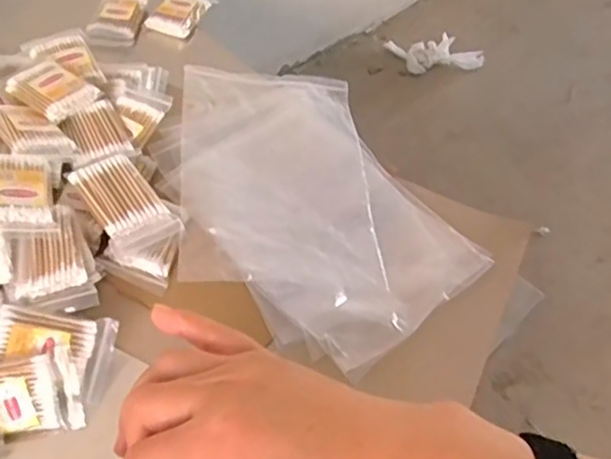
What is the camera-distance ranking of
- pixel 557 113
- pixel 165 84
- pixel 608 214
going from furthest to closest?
pixel 557 113 > pixel 608 214 > pixel 165 84

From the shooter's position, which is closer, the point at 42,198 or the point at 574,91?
the point at 42,198

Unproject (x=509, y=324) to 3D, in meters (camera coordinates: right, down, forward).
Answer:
(0.183, 0.085, 0.575)

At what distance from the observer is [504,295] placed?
23.37 inches

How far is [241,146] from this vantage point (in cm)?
68.0

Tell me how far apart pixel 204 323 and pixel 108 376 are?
0.258 meters

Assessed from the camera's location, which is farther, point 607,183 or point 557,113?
point 557,113

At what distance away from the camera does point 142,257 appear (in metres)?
0.585

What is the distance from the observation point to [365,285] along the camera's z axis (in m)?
0.593

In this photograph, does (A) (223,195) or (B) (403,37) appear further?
(B) (403,37)

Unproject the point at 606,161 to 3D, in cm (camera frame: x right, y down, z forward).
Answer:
(69.4, -15.6, 147.3)

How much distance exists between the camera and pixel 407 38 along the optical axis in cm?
173.3

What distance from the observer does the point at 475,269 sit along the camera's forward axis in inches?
23.95

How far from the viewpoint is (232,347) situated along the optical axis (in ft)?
0.989

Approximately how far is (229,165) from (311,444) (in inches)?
17.70

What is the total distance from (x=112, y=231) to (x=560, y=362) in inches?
34.44

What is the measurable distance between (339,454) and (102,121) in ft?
1.629

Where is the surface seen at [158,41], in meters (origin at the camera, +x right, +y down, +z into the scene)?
(-0.189, -0.241, 0.823)

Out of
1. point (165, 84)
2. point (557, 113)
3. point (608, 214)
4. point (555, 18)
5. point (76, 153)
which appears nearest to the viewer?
point (76, 153)

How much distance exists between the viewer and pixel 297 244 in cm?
61.5

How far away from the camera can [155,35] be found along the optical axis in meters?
0.824

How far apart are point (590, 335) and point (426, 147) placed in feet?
1.667

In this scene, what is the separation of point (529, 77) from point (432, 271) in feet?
4.239
